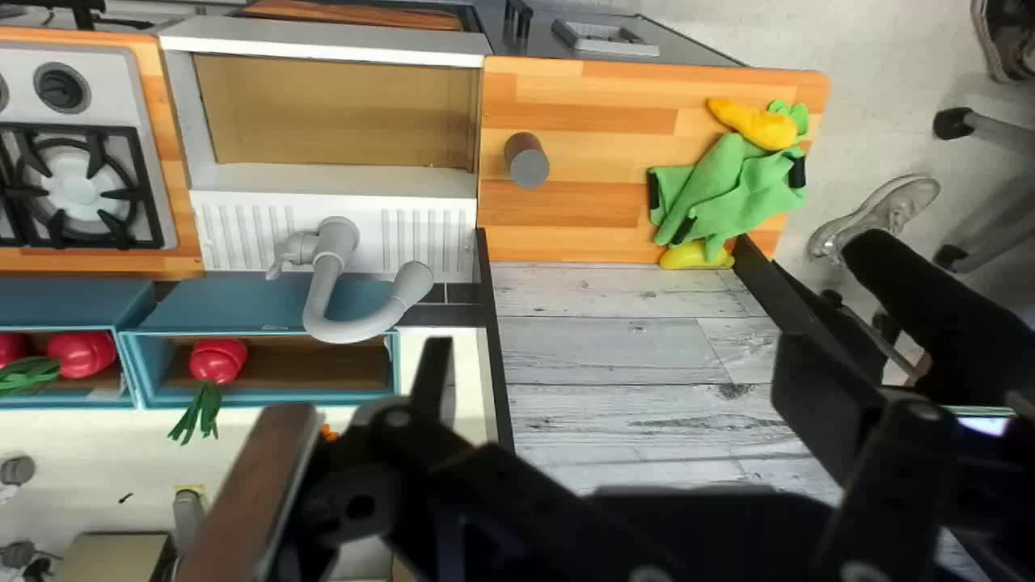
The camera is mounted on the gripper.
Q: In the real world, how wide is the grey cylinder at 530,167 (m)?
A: 0.04 meters or so.
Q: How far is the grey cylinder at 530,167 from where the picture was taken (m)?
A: 0.62 meters, roughly.
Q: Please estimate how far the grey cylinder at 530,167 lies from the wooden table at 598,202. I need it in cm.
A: They're about 13 centimeters apart.
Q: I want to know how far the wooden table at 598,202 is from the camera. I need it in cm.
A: Roughly 72 centimeters.
